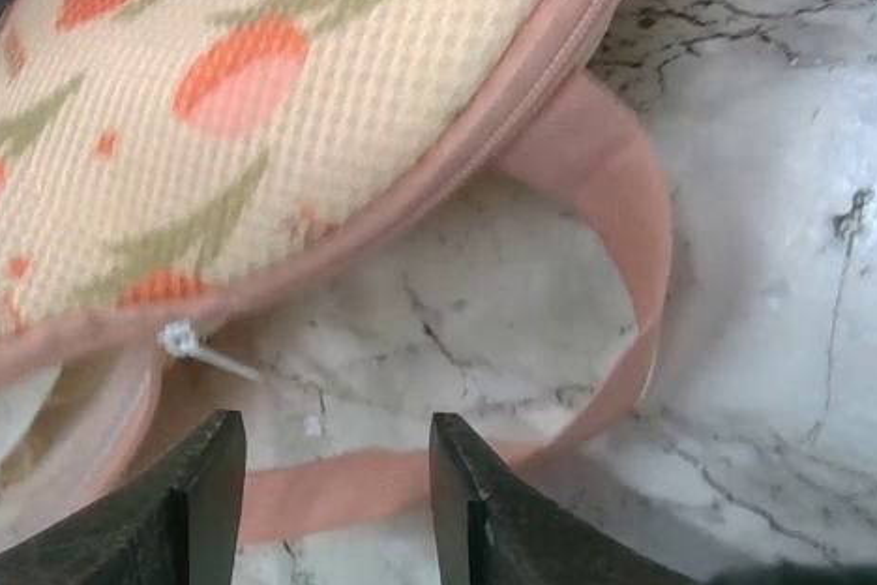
> How far does the bag at [295, 44] sit from the gripper fingertips?
6.7 cm
> In gripper-forward terms, how far away is the pink strap at [581, 156] from the tips?
2.8 cm
> What's the horizontal offset of the pink strap at [581, 156] from the tool tip in this view?
4.3 cm to the right
